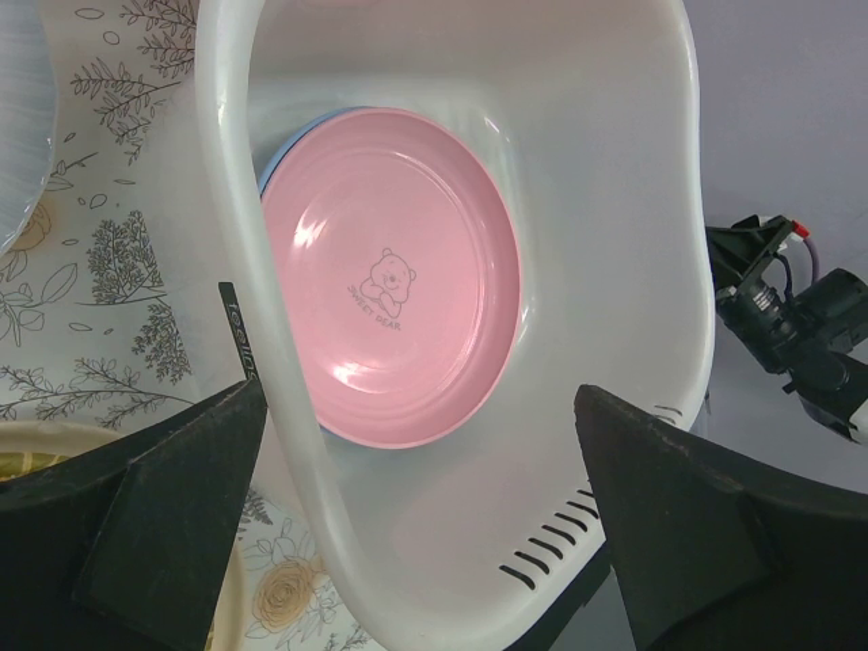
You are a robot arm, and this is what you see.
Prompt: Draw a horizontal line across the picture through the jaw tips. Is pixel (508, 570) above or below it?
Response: below

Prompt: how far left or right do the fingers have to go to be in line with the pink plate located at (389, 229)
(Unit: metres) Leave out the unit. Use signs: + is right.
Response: -0.021

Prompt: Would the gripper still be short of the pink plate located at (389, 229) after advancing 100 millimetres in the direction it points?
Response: yes

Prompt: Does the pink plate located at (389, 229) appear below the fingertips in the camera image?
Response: no

